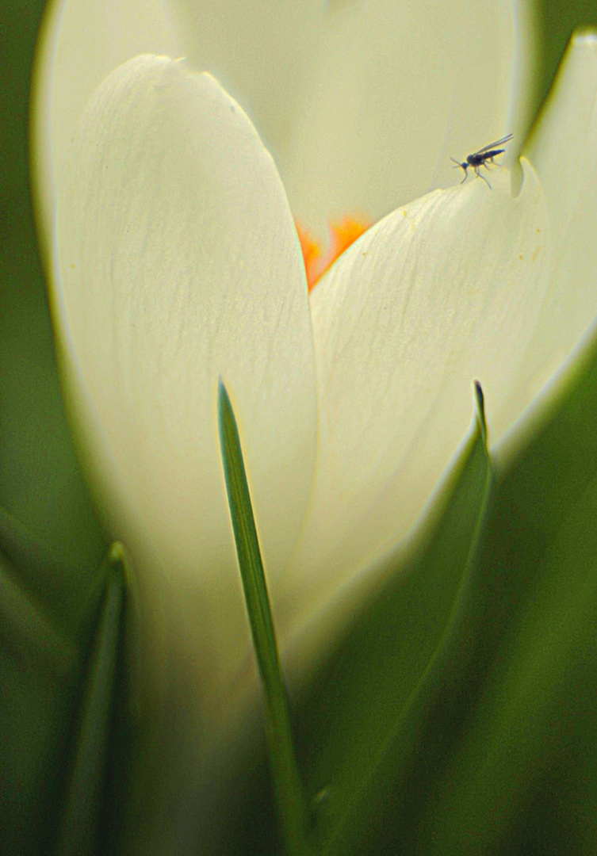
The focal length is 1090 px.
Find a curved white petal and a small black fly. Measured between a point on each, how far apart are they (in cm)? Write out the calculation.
Curved white petal: pixel (189, 325), depth ≈ 5.1 cm
Small black fly: pixel (482, 158), depth ≈ 6.3 cm
Gap across the image ≈ 1.9 cm
Depth gap = 6.3 - 5.1 = 1.2 cm
Total distance = √(gap across the image² + depth gap²) = √(1.9² + 1.2²) = 2.2 cm
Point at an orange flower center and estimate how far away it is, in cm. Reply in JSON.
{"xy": [333, 248], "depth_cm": 6.9}
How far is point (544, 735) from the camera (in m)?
0.049
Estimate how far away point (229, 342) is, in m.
0.051
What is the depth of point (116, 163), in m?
0.049
